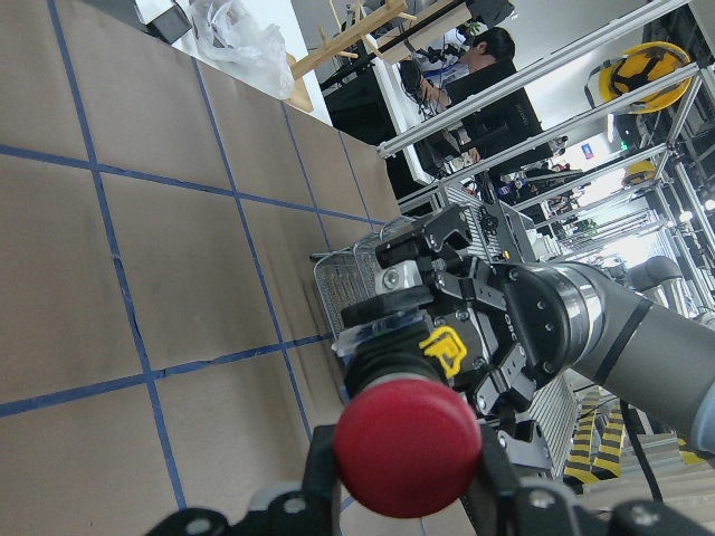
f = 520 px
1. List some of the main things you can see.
Red round object, robot arm, wire basket, yellow helmet, plastic bag, person
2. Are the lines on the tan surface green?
No, they're blue.
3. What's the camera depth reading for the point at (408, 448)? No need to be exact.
13 centimeters.
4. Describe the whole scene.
A gripper holds something with a round red end above a tan surface marked with a grid of blue lines. Another robot arm with a grey body and black parts is on the right, near a wire basket. In the background there are metal frames, yellow helmets and a person sitting at a desk.
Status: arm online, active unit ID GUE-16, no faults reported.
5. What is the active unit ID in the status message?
GUE-16
